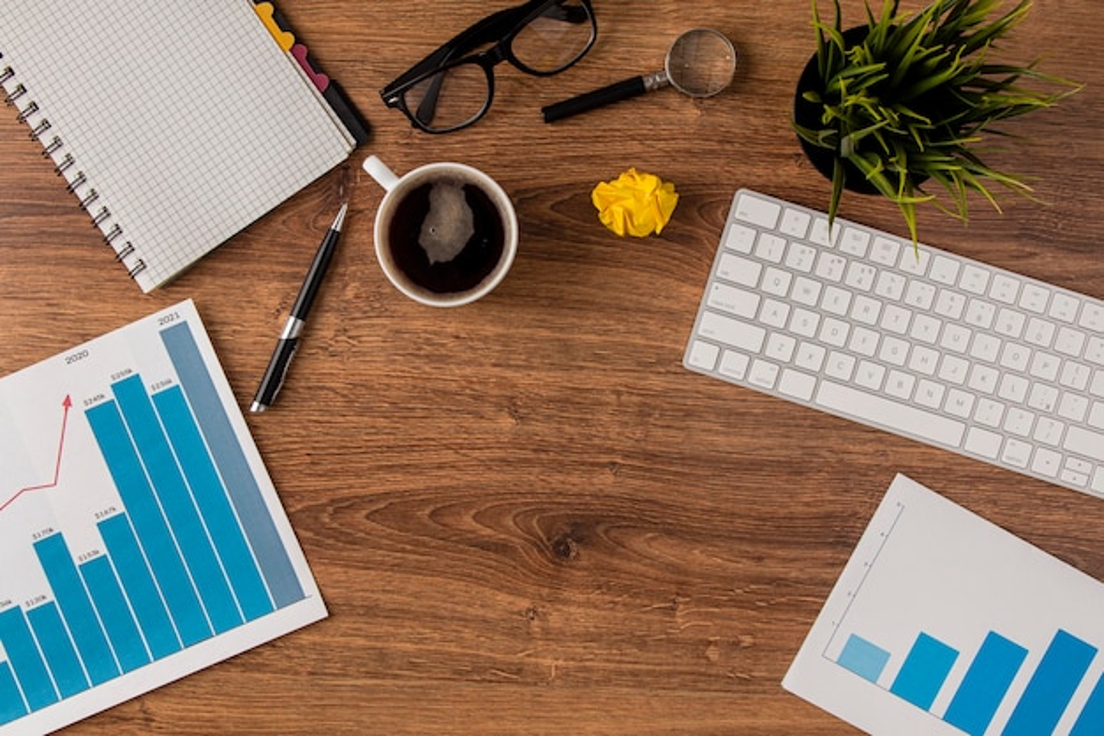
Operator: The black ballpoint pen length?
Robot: 5.4 inches
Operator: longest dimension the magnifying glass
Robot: 4.8 inches
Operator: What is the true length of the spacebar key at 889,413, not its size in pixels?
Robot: 3.6 inches
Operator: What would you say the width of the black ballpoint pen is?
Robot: 0.4 inches
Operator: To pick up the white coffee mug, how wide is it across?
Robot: 3.4 inches
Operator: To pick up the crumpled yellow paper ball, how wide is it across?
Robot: 1.9 inches
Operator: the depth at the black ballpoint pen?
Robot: 33.1 inches
